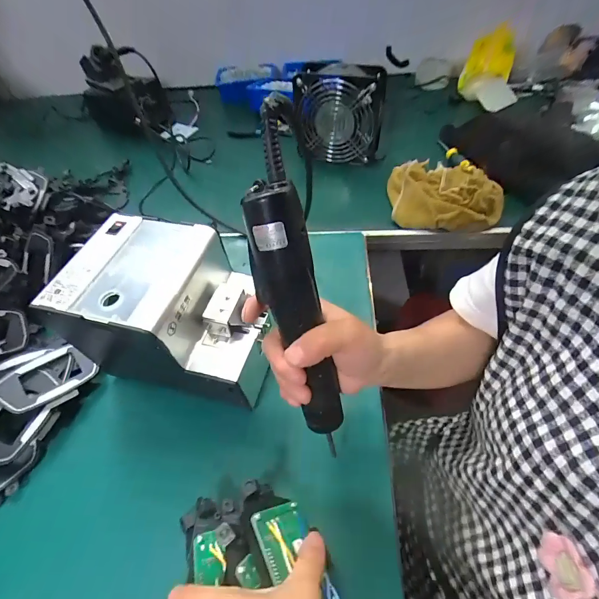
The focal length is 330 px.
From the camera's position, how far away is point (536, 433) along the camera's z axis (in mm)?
224

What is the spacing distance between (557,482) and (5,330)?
57.1cm

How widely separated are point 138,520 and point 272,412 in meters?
0.16

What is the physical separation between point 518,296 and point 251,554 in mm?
287

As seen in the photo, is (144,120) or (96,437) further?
(144,120)

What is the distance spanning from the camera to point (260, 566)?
0.782 ft

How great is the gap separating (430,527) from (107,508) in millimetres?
328

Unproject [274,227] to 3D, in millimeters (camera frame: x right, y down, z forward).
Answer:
(-16, -44, 204)

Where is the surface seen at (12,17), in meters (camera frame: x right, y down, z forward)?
(-0.737, -0.722, 0.851)

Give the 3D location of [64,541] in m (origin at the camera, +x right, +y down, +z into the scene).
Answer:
(-0.215, 0.222, 0.304)

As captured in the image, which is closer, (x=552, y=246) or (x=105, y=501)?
(x=552, y=246)

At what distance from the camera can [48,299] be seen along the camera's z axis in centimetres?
27.8

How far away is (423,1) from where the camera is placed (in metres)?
0.55

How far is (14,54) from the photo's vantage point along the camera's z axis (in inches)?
36.86

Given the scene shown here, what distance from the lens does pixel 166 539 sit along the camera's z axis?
30.5 centimetres

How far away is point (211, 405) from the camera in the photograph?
36.2 centimetres

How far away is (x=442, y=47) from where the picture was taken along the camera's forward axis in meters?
0.76

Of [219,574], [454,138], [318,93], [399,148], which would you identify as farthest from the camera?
[399,148]

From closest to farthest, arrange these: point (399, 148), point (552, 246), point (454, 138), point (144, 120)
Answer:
point (552, 246), point (454, 138), point (399, 148), point (144, 120)

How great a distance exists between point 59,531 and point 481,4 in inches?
41.84

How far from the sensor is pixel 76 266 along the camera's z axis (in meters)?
0.30

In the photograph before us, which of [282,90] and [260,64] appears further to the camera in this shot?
[260,64]

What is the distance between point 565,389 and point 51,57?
1337 mm
